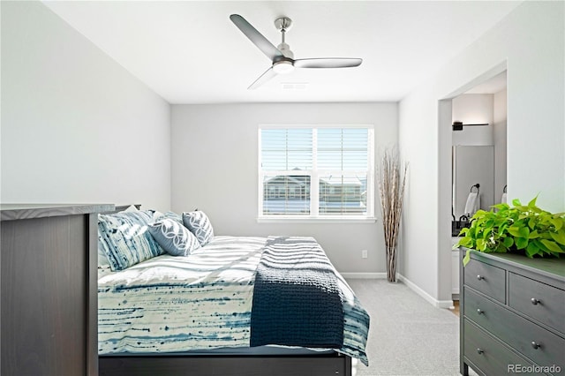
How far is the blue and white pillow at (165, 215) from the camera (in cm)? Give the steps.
Endpoints: (152, 215), (181, 217)
True span ≈ 28.6 cm
Apparent span = √((181 − 152)² + (217 − 215)²) = 29 px
Focal length ≈ 360 px
Distance from the camera = focal length × true span / apparent span = 360 × 28.6 / 29 = 355.0 cm
